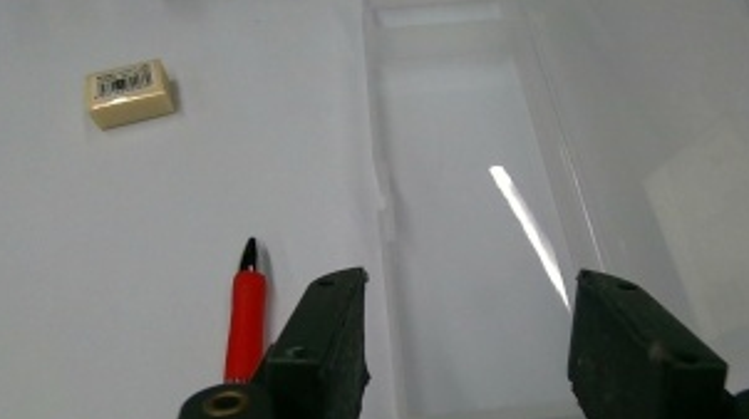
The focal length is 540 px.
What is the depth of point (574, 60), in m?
0.250
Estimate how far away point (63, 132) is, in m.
0.234
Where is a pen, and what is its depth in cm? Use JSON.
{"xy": [249, 328], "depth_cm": 17.8}
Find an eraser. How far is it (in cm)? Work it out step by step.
Location: (130, 92)
Endpoints: (84, 105), (171, 84)
Apparent size = √((171 − 84)² + (105 − 84)²) = 89 px
Physical size ≈ 3.6 cm
Distance = focal length × physical size ÷ apparent size = 540 × 3.6 ÷ 89 = 21.8 cm
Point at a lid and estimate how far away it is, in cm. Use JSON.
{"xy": [732, 184], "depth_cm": 13.9}
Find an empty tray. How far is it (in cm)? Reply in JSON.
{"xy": [474, 221], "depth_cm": 20.8}
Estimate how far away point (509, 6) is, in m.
0.271
